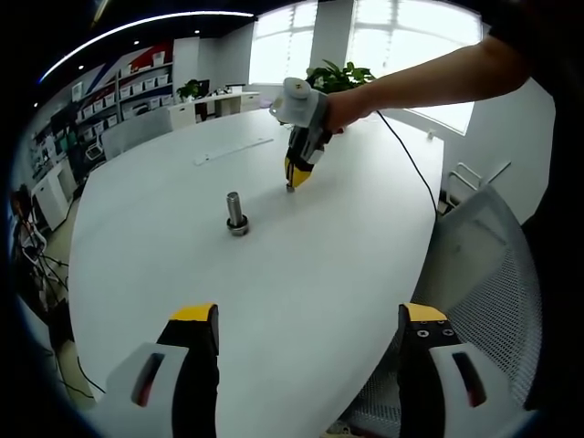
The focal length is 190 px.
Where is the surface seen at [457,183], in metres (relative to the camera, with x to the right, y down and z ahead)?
(1.343, -0.346, 1.263)

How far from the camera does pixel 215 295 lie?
0.210m

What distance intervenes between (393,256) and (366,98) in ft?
0.847

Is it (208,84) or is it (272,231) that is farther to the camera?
(208,84)

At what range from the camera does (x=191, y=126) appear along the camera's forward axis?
2.755 ft

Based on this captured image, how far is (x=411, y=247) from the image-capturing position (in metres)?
0.301

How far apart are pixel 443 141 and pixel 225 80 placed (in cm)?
449.2

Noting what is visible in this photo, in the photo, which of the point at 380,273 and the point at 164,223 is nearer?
the point at 380,273

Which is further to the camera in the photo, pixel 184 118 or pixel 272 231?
pixel 184 118

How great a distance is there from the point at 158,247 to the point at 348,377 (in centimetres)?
32.1

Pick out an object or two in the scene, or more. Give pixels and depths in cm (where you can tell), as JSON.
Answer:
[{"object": "small upright bolt", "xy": [290, 188], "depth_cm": 38.7}, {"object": "grey mesh chair", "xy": [492, 274]}, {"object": "large upright bolt", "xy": [235, 212], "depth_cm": 26.6}, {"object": "power strip", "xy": [232, 151], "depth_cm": 54.6}]

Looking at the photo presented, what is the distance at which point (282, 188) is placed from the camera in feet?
1.311

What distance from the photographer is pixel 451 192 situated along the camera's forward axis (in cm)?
127.1

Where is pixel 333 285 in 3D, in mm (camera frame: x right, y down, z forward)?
(39, 79, 239)

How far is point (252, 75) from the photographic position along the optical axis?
3017 millimetres

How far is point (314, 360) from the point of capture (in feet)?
0.540

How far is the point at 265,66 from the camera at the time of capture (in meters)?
2.758

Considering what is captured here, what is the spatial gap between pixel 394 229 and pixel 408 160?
50.2 centimetres
